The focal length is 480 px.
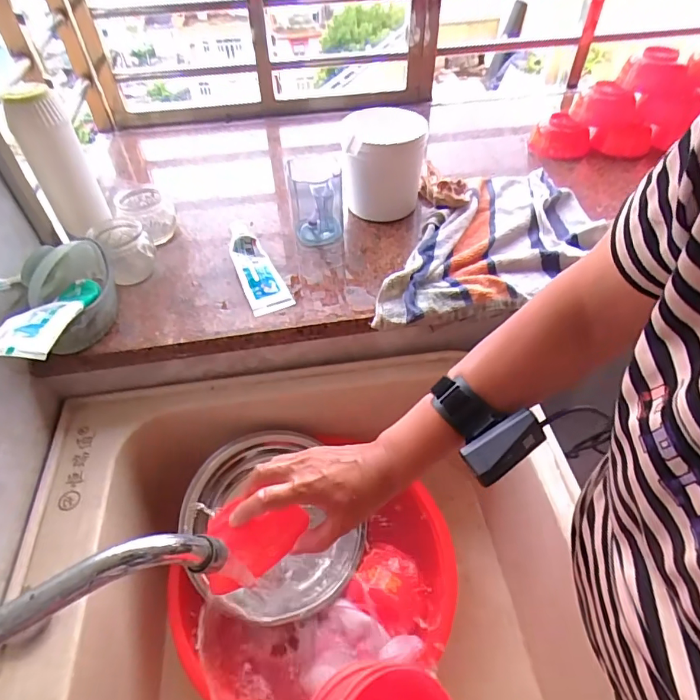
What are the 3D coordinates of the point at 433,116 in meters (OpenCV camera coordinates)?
(0.175, -0.493, 1.004)

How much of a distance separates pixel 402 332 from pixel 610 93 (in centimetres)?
61.2

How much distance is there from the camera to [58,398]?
59.0cm

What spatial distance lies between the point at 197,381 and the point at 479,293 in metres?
0.38

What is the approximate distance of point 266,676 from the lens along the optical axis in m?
0.51

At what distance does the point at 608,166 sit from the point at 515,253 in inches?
14.16

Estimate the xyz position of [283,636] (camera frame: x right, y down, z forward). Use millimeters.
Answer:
(-76, 329, 546)

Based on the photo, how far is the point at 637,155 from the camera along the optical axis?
0.87 metres

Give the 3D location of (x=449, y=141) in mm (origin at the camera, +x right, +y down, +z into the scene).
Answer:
(221, -466, 1063)

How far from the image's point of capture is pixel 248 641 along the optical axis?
20.81 inches

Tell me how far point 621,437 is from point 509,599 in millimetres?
457

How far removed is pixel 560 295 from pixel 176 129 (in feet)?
2.88

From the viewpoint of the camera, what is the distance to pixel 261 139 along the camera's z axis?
97.6cm

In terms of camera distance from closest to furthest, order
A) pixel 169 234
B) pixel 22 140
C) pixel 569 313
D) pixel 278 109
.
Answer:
pixel 569 313, pixel 22 140, pixel 169 234, pixel 278 109

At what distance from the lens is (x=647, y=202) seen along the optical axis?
0.29 m

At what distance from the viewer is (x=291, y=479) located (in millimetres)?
428

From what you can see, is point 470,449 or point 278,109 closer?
point 470,449

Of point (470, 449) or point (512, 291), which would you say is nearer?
point (470, 449)

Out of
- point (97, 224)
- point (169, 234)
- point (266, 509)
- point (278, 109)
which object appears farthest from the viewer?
point (278, 109)

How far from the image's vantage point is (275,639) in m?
0.54

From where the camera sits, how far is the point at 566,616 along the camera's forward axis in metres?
0.54

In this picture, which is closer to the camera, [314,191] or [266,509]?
[266,509]

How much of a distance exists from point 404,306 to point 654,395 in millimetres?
361
